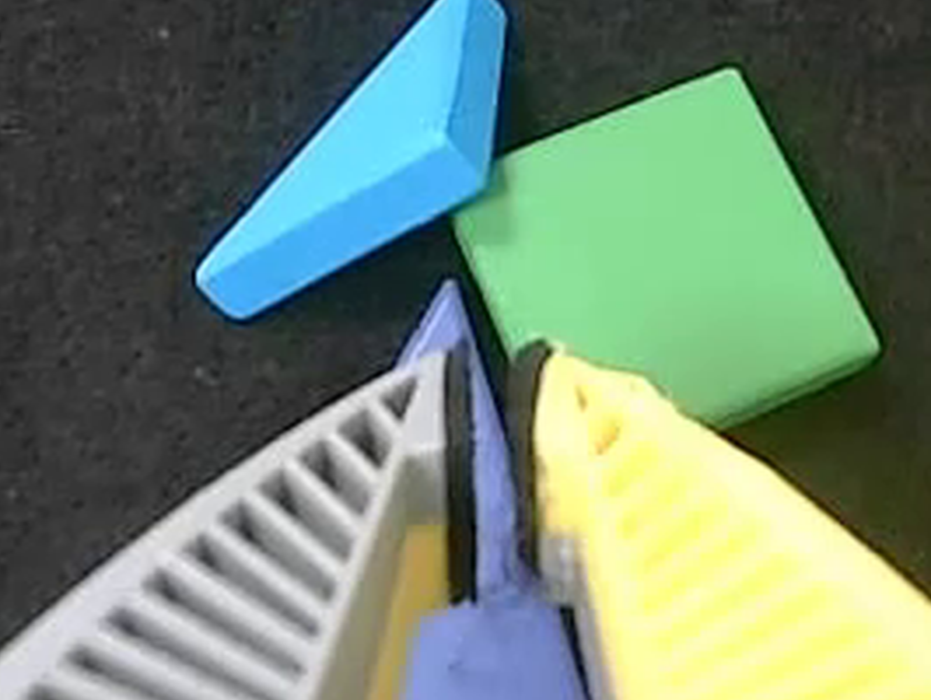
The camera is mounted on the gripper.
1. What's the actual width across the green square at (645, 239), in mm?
35 millimetres
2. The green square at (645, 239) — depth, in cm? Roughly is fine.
17 centimetres
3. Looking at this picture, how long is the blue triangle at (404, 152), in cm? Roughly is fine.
4 centimetres
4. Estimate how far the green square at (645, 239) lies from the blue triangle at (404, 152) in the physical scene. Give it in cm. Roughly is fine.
3 centimetres
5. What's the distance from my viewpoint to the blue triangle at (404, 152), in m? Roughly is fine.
0.16 metres
